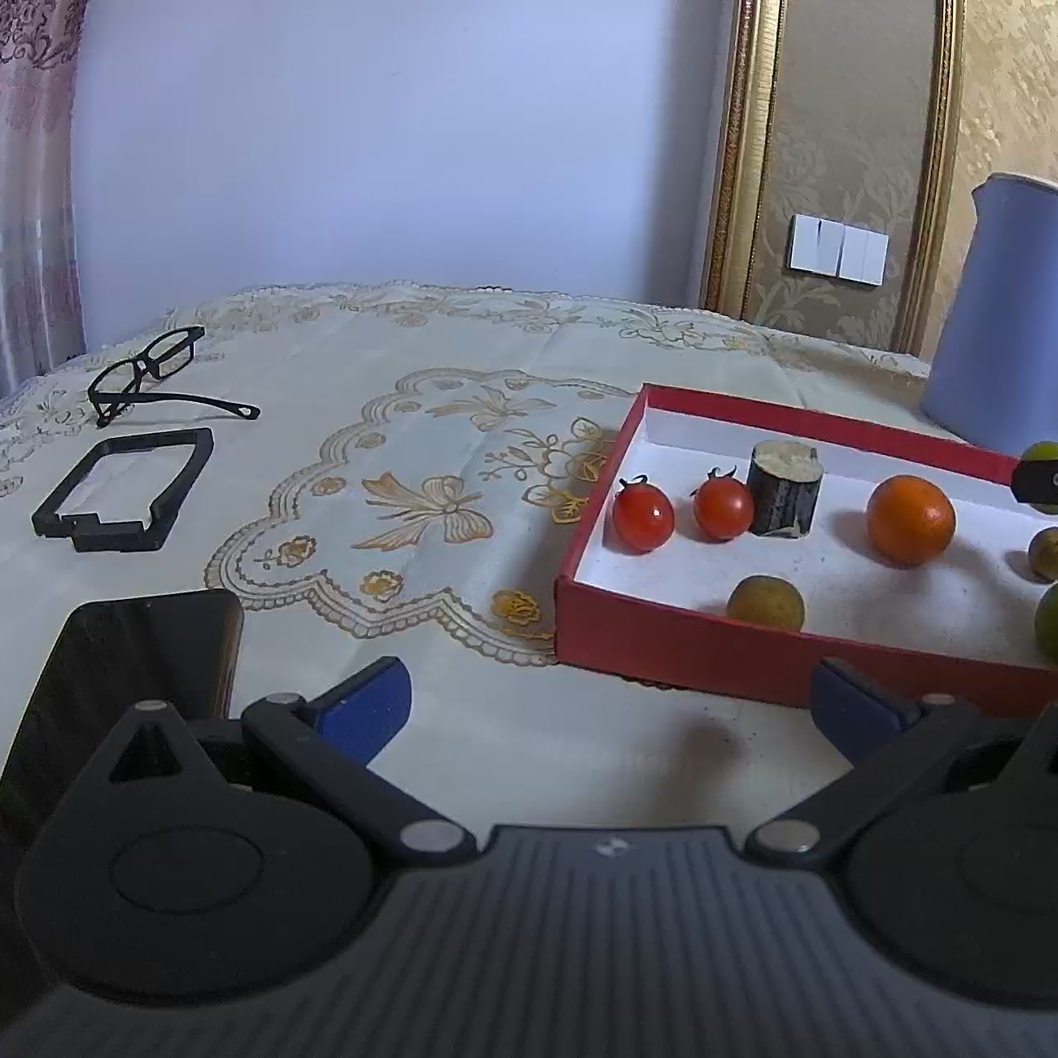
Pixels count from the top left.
**Determine whether the red tomato located at (x=644, y=512) is narrower than 40 mm.**
yes

**Which is closer to the camera if you compare the blue kettle and the red tomato located at (x=644, y=512)?**
the red tomato

**Measure the blue kettle located at (x=1015, y=369) to the red tray located at (x=946, y=626), straight line. A rough figure will do.**
approximately 289 mm

